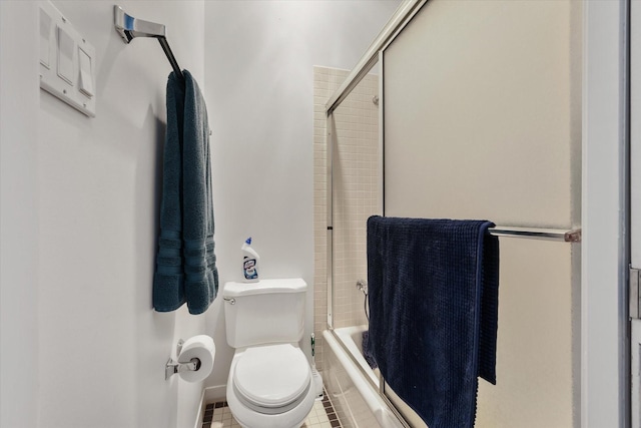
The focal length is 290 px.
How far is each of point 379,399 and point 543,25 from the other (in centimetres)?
122

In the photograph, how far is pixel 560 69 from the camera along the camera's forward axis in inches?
22.5

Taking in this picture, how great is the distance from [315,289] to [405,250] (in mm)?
1082

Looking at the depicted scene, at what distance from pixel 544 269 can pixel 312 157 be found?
137 centimetres

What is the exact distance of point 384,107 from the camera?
3.68 ft

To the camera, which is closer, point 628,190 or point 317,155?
point 628,190

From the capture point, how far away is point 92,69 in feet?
1.61

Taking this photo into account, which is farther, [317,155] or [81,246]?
[317,155]

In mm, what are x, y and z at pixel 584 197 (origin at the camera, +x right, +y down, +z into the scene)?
(437, -27, 482)

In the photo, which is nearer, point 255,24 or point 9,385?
point 9,385

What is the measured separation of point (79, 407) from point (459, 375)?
68cm

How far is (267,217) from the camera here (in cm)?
172

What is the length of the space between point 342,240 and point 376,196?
0.54m

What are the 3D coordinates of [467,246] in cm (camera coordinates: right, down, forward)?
(30, 7, 60)

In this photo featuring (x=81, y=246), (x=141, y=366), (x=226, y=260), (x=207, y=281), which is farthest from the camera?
(x=226, y=260)

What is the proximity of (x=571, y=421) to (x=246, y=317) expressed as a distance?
1331mm

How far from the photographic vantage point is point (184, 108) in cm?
84

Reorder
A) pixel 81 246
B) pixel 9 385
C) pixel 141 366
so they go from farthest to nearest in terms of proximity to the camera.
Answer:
pixel 141 366 → pixel 81 246 → pixel 9 385

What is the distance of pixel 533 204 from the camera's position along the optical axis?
0.62 metres

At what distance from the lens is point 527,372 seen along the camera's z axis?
2.15 ft

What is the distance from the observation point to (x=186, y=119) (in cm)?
83

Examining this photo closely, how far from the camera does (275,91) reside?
5.75 feet

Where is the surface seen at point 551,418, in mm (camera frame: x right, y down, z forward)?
(472, 418, 595)
